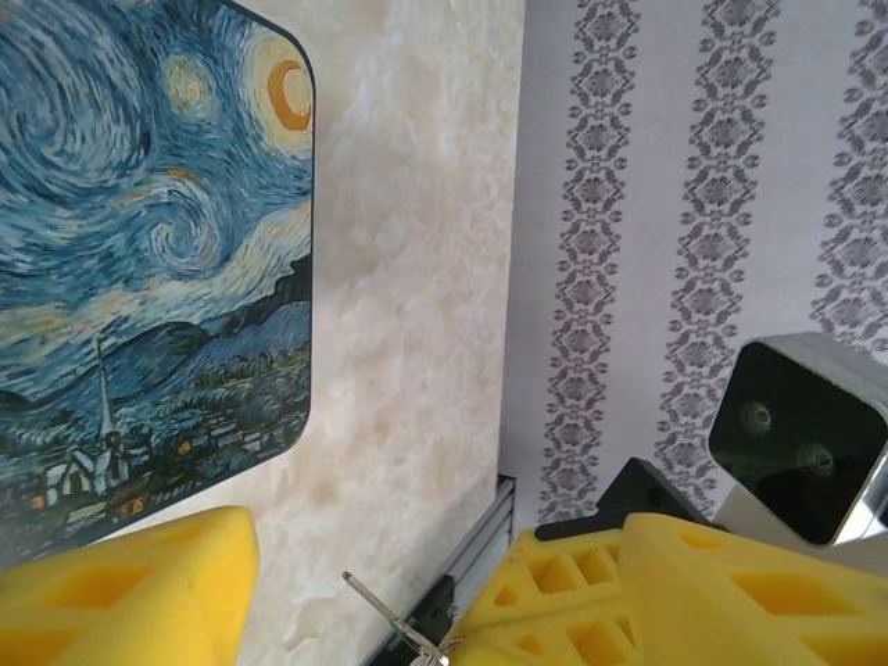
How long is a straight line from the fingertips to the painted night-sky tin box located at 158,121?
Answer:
That's about 10.9 centimetres.
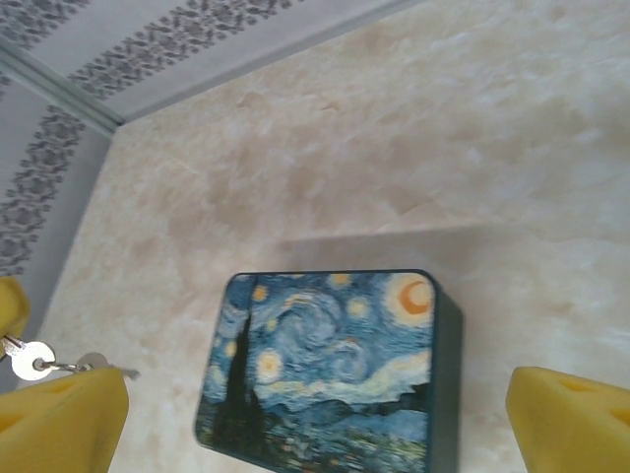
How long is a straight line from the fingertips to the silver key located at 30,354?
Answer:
That's about 14.2 centimetres.
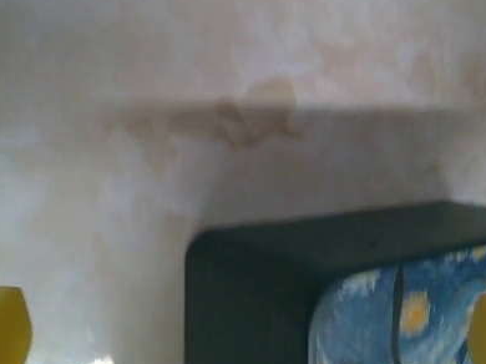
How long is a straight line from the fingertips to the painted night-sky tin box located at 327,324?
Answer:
That's about 3.8 centimetres.
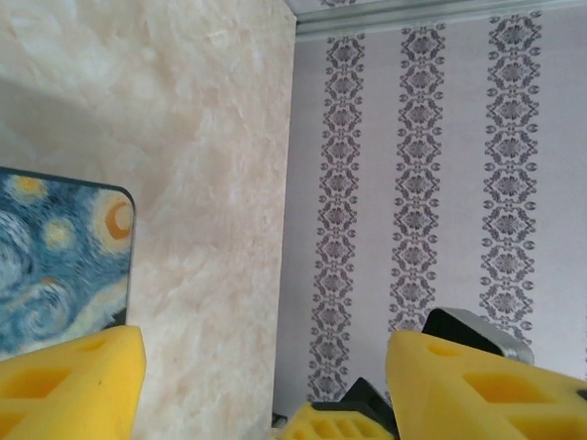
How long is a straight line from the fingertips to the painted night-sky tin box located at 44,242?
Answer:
That's about 12.0 centimetres.
